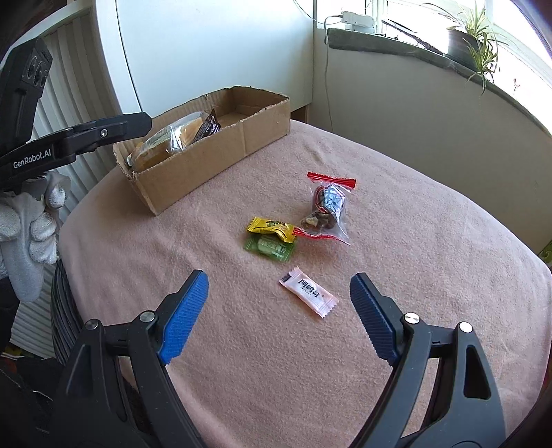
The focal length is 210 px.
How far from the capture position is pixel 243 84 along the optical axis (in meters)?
0.481

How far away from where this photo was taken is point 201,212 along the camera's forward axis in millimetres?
230

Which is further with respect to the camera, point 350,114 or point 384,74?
point 350,114

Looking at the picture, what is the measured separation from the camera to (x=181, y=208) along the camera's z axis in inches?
9.26

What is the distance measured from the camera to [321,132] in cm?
33.4

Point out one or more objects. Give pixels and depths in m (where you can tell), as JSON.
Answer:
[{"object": "cardboard box", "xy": [214, 151], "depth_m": 0.242}, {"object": "clear red-sealed bag", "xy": [326, 206]}, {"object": "green packet", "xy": [271, 246], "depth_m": 0.196}, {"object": "table", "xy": [414, 241], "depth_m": 0.193}, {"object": "yellow candy", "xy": [271, 227], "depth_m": 0.199}, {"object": "pink-white packet", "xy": [308, 291], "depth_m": 0.164}]

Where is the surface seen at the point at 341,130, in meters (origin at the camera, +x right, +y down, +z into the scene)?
(0.240, -0.327, 0.727)

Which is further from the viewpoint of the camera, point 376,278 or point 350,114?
point 350,114

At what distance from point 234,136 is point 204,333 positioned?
0.726ft

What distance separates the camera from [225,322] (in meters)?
0.153

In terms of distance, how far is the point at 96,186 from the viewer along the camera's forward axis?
0.288 m

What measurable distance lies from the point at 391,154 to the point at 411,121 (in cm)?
14.9

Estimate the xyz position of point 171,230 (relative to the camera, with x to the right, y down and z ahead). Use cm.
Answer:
(-11.7, 1.4, 21.4)

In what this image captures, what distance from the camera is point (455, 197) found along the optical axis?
8.88 inches

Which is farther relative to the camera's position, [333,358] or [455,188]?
[455,188]

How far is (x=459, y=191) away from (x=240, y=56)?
0.791 metres

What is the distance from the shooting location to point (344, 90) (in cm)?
61.2

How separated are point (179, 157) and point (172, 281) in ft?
0.424
